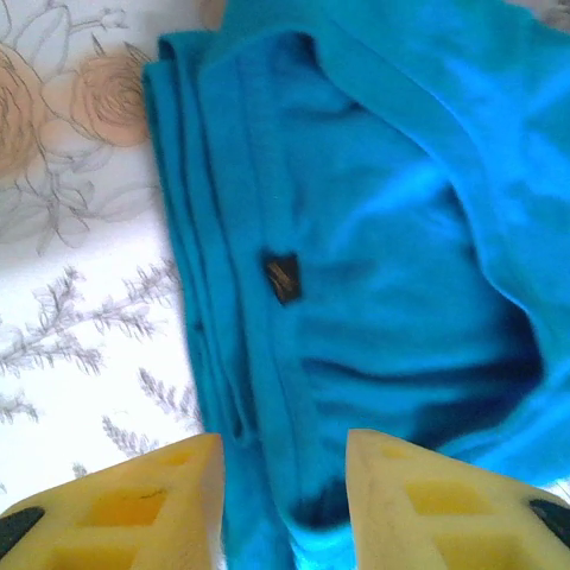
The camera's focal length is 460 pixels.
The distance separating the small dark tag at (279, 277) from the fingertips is 2.9 in.
